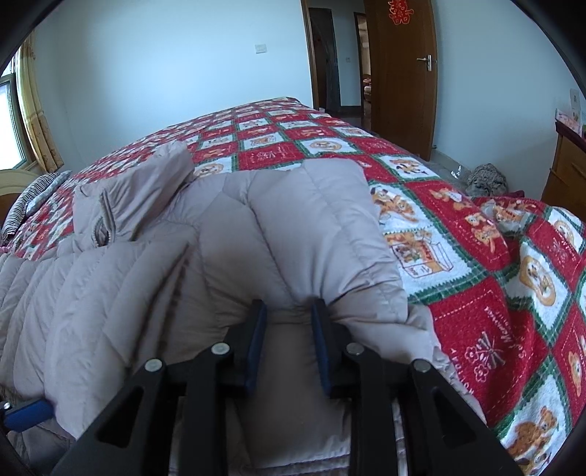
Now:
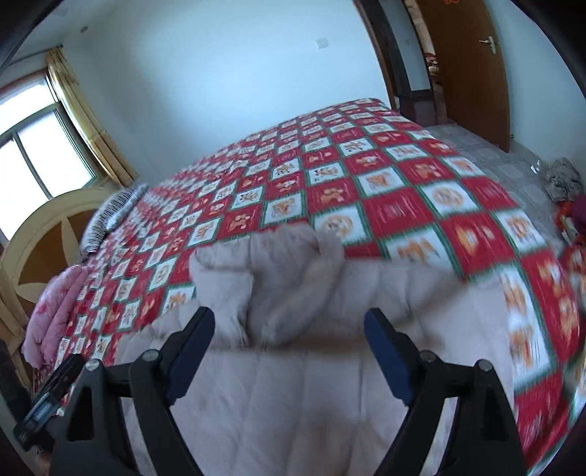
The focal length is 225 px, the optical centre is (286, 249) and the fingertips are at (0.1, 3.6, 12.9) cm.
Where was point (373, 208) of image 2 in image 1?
[246, 156]
